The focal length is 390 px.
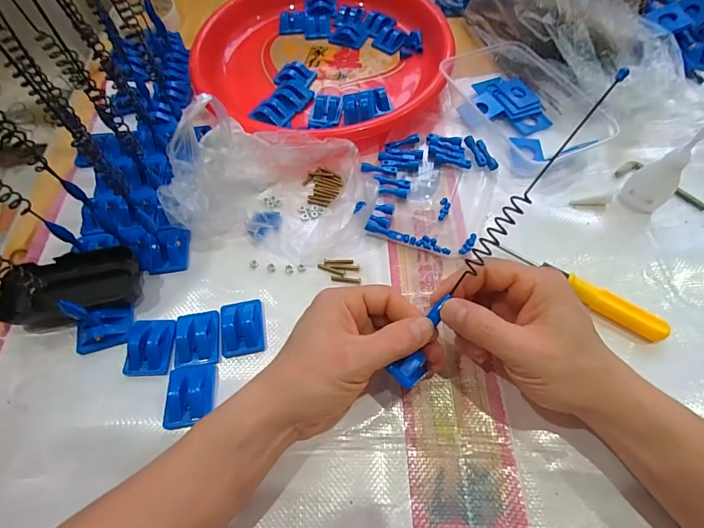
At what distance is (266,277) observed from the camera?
349 millimetres

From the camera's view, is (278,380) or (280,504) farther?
(280,504)

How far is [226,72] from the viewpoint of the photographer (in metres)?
0.451

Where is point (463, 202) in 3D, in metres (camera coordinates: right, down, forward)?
(0.110, -0.061, 0.376)

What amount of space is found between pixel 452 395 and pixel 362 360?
102 millimetres

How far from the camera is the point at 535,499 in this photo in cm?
26.1

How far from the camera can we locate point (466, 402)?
0.949 feet

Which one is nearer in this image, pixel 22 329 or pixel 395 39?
pixel 22 329

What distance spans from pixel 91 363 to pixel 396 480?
0.251 meters

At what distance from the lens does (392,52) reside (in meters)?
0.481

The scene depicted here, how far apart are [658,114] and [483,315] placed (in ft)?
1.068

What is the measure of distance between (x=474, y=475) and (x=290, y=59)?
0.486 meters

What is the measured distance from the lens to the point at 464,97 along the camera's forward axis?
0.431 meters

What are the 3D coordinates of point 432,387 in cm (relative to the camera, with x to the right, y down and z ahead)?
(6.1, 9.3, 29.6)

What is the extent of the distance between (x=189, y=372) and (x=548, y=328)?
0.260m

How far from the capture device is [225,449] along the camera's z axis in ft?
0.757

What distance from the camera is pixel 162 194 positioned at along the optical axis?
34.4 cm

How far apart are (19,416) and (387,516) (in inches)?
11.01

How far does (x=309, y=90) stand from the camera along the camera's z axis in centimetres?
44.3

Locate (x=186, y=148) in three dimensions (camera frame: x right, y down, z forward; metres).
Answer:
(-0.141, -0.099, 0.329)

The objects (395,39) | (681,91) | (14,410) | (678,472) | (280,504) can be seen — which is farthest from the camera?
(395,39)

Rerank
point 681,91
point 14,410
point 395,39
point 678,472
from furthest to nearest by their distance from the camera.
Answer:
point 395,39
point 681,91
point 14,410
point 678,472

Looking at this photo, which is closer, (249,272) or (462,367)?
(462,367)
